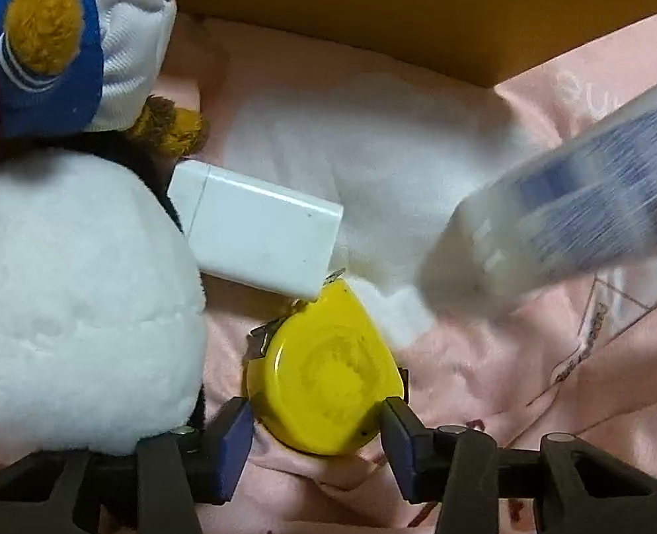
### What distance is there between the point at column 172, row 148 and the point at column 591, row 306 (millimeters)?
191 mm

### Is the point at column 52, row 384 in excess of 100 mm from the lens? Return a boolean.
false

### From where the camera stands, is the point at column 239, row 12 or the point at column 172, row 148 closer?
the point at column 172, row 148

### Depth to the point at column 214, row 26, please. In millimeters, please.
152 mm

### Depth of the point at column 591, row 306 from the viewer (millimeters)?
208 mm

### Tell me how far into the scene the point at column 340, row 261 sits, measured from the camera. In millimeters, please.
167 mm

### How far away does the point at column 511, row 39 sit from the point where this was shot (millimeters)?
158 mm

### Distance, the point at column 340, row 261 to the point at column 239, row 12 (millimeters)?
93 mm

